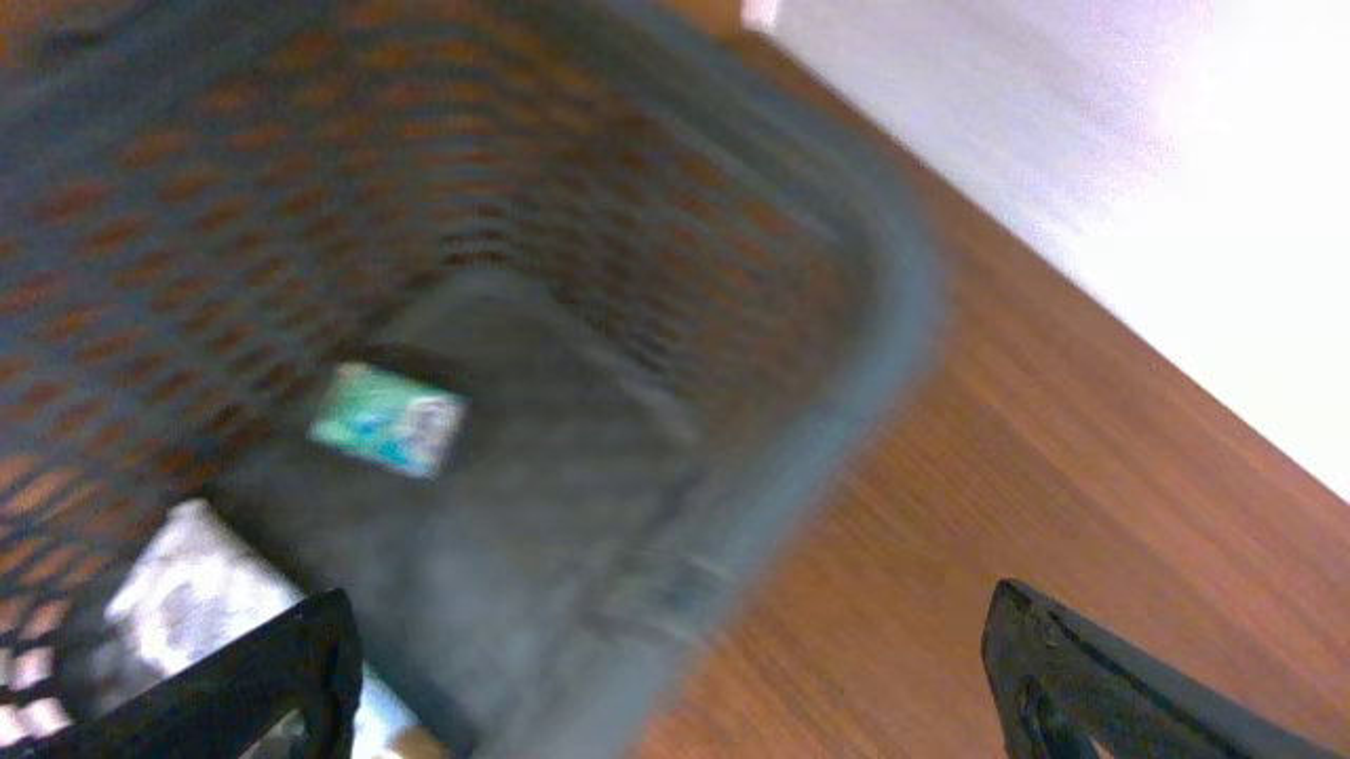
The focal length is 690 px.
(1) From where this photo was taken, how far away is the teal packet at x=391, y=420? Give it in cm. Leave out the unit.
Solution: 43.9
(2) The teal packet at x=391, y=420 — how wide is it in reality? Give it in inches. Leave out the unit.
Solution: 2.2
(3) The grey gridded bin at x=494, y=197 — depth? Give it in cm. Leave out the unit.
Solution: 41.2
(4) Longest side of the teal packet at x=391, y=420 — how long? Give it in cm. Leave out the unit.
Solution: 8.6
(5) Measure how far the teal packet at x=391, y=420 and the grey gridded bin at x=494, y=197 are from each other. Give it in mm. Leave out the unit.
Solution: 157
